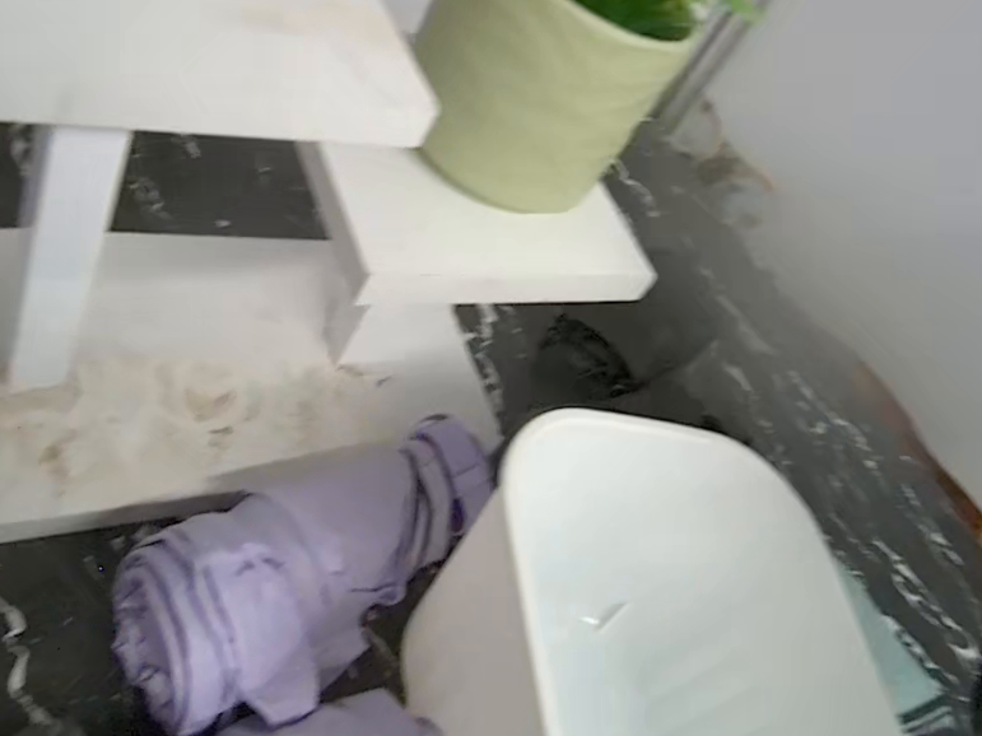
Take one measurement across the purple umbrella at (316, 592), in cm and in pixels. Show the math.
True size ≈ 8.5 cm
Edges: (272, 484), (347, 666)
Apparent size = √((347 − 272)² + (666 − 484)²) = 197 px
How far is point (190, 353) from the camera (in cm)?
42.3
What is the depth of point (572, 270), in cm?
36.3
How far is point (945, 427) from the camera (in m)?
0.757
